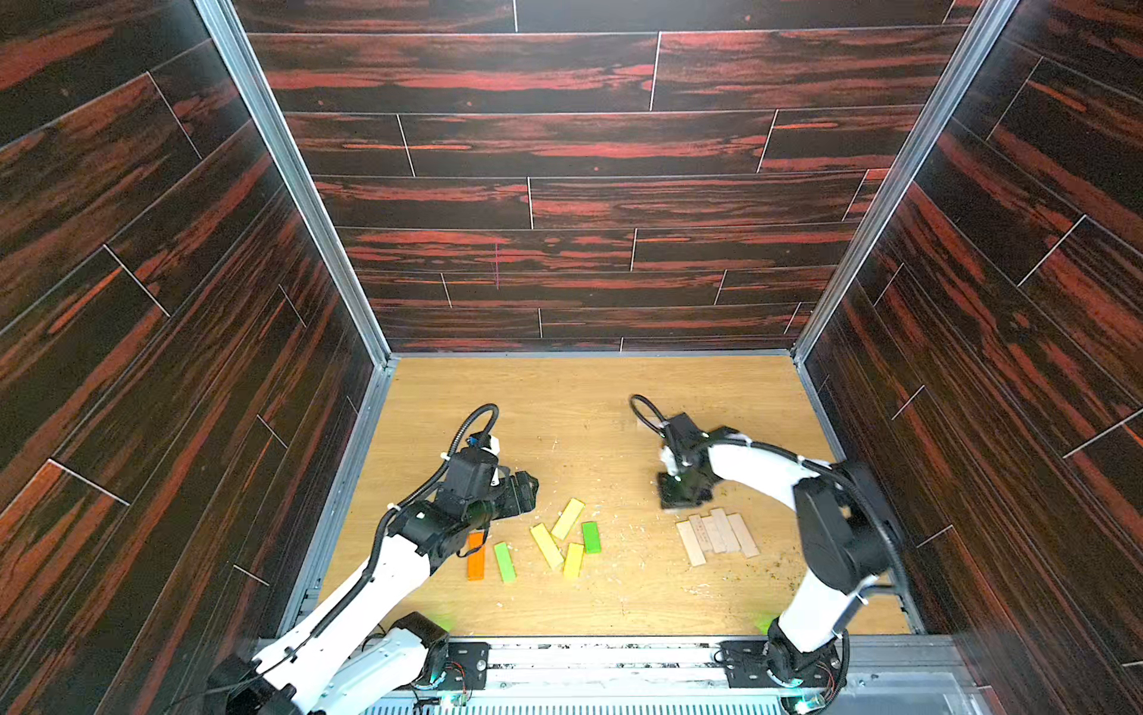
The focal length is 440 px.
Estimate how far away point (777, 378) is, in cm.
116.6
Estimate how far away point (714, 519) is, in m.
0.903
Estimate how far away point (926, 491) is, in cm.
81.3
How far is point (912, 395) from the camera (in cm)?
84.0
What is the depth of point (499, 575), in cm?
84.1
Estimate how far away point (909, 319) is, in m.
0.845
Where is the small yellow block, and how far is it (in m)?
(575, 550), 0.865 m
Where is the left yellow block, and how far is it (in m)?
(555, 559), 0.859 m
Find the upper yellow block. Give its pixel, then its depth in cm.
(565, 522), 90.8 cm
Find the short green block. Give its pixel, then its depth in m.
(592, 543), 0.884 m
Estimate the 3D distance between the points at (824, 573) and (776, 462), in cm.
14.0
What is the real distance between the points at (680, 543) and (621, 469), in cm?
19.9
